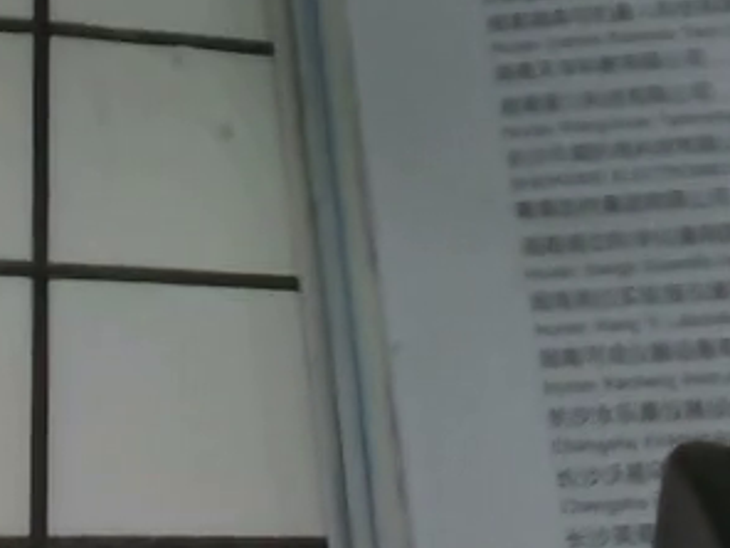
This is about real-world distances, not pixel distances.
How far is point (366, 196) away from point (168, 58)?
45 millimetres

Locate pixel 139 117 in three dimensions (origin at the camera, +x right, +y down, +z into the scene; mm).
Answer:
(-41, -29, 269)

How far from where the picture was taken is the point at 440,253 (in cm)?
28.4

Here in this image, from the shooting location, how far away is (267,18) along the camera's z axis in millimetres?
285

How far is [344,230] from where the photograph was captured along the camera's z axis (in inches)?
10.93

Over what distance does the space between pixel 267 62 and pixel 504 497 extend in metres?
0.091

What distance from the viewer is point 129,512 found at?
0.249 m

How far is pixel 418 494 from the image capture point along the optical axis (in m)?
0.269

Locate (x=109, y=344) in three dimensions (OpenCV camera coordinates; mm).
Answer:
(-44, 12, 255)

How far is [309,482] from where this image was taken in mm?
262

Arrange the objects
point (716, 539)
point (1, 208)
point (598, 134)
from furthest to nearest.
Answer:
point (598, 134)
point (1, 208)
point (716, 539)

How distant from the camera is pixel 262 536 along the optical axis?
0.257 m

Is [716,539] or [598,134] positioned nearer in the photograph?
[716,539]

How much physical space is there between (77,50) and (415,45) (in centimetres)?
6.8

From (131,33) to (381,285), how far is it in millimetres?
66

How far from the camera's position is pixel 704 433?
0.292 metres

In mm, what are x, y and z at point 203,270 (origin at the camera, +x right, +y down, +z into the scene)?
(-29, -1, 266)

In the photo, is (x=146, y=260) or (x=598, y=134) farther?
(x=598, y=134)

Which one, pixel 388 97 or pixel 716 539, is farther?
pixel 388 97

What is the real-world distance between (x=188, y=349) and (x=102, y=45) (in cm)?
5.9

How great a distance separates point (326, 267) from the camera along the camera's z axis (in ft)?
0.899

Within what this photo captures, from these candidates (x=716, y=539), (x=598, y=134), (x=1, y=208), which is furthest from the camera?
(x=598, y=134)

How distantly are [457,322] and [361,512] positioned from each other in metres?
0.041
